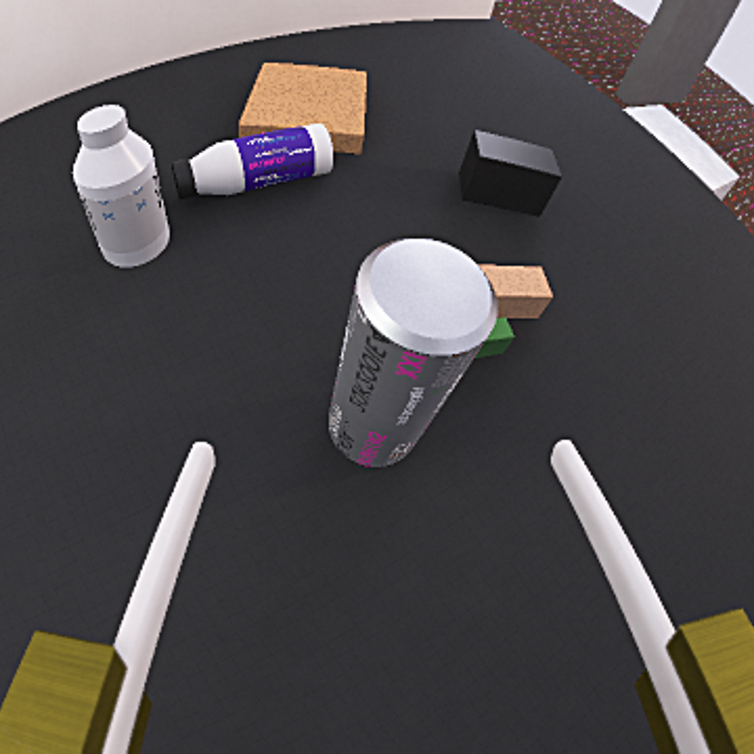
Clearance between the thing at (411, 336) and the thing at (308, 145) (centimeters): 17.7
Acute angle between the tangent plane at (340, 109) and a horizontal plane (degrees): 0
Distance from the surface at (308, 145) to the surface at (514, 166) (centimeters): 16.2
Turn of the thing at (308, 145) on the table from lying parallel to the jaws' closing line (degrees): 24
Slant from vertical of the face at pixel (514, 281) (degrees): 90
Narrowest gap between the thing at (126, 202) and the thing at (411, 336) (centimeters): 16.9
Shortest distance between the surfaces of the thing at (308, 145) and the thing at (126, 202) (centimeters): 1.6
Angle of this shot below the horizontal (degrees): 61
